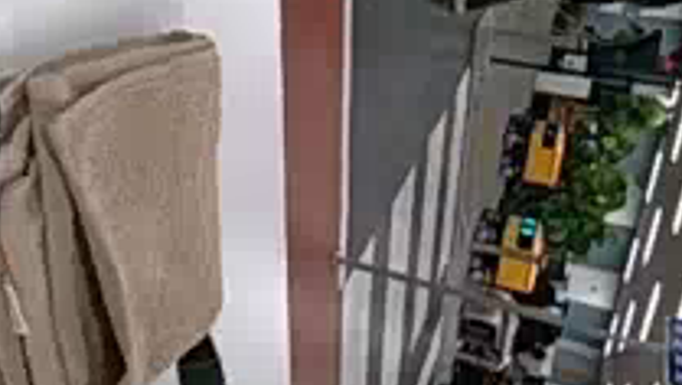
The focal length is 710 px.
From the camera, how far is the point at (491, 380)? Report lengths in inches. The point at (491, 380) sits about 375.4 in away.
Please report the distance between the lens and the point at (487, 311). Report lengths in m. 8.605 m or so.
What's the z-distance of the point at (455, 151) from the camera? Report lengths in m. It's 6.732 m away.
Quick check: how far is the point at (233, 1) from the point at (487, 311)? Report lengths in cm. ~843.6 cm
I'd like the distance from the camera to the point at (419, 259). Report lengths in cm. Somewhere near 609.8 cm.
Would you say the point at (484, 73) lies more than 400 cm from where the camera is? Yes.
